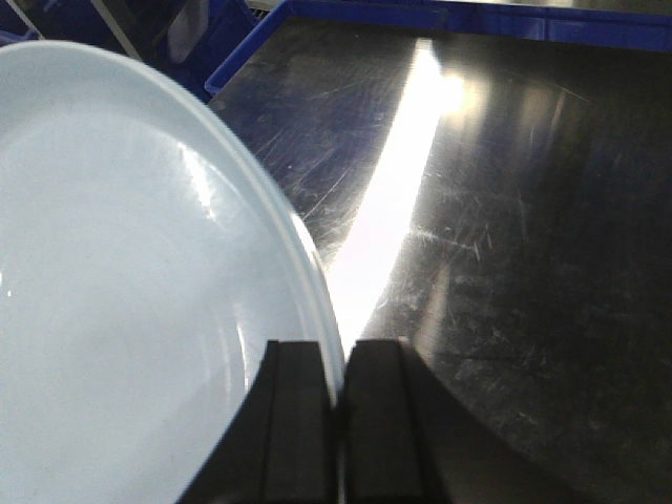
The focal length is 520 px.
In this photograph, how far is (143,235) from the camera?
0.163 m

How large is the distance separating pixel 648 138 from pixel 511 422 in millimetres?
281

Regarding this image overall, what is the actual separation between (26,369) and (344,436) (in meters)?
0.142

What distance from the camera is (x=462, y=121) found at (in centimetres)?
49.9

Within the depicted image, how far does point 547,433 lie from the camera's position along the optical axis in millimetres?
329

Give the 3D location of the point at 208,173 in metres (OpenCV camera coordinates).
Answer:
(-0.037, -0.018, 0.152)

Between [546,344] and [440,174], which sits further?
[440,174]

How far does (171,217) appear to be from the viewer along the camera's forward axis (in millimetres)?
159

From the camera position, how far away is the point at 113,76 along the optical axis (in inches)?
5.68

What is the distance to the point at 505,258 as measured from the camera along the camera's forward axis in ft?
1.323

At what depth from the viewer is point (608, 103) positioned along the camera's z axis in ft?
1.613

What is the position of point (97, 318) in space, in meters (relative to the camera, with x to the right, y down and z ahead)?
(-0.077, 0.027, 0.171)

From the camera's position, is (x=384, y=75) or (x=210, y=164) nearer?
(x=210, y=164)

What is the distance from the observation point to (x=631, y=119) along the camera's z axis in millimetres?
472

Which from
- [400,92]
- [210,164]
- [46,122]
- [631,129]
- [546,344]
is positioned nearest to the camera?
[210,164]

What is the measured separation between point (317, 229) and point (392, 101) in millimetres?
177

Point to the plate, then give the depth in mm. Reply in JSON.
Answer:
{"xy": [127, 294], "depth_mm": 166}

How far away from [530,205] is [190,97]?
13.88 inches
